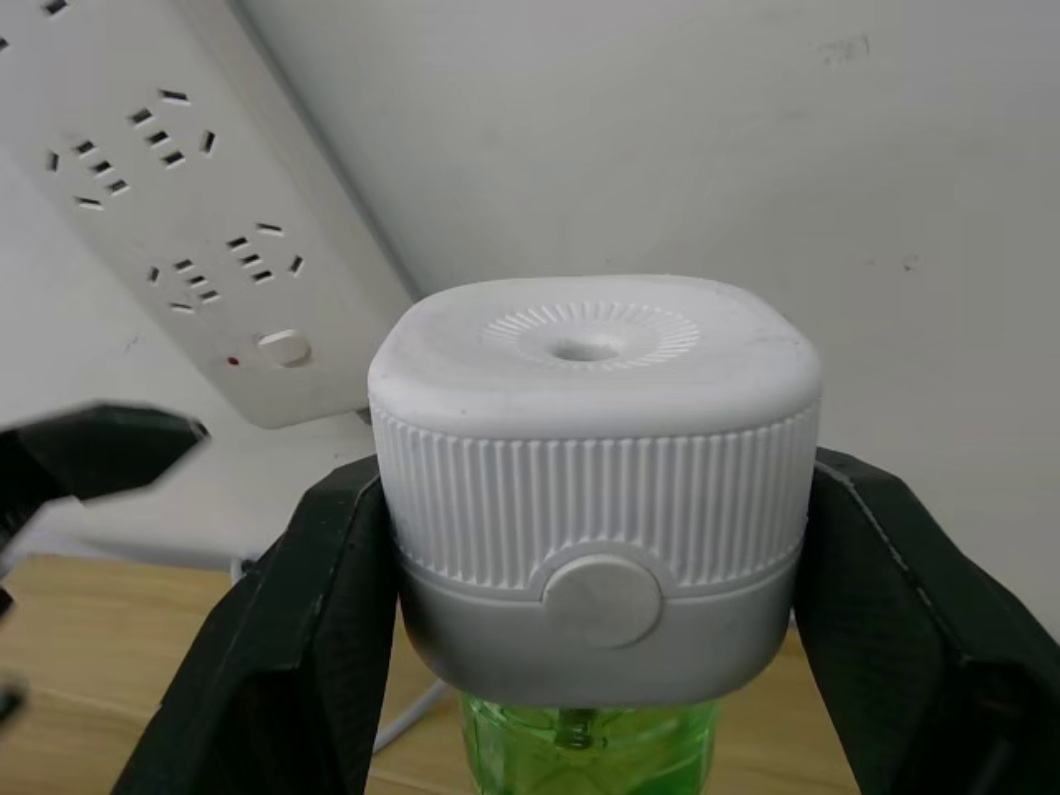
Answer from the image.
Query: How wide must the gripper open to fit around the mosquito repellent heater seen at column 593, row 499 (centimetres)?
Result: Somewhere near 5.0cm.
